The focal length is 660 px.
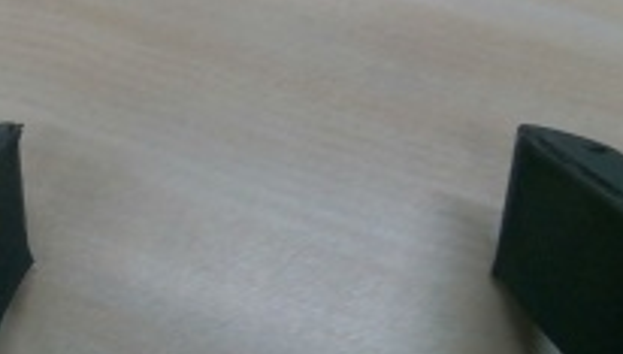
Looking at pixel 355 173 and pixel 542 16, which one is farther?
pixel 542 16

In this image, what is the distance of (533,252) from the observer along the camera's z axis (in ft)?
0.305

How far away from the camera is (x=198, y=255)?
11.7cm

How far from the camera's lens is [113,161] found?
0.398 ft

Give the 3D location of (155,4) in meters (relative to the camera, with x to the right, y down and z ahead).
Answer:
(-0.033, -0.037, 0.136)

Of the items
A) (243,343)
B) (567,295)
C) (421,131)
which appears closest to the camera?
(567,295)

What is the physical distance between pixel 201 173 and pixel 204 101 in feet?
0.051

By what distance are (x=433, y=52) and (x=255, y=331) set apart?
6.9cm

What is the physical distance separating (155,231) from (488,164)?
0.065m

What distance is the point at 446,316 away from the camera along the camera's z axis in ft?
0.396

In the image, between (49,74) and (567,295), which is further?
(49,74)

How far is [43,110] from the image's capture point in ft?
0.404

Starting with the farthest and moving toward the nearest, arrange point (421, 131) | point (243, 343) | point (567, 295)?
1. point (421, 131)
2. point (243, 343)
3. point (567, 295)

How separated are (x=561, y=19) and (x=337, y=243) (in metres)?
0.073

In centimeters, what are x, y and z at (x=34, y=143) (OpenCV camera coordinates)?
(-5.3, -0.6, 12.1)

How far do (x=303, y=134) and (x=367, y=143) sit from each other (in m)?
0.012

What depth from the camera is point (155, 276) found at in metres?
0.115

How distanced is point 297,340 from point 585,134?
0.071m

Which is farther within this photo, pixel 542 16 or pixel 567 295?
pixel 542 16

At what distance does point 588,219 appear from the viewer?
0.082m

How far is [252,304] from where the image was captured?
11.6cm

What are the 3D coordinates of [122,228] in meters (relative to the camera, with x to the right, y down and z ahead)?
(-0.034, 0.009, 0.117)

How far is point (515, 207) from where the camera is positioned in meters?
0.096
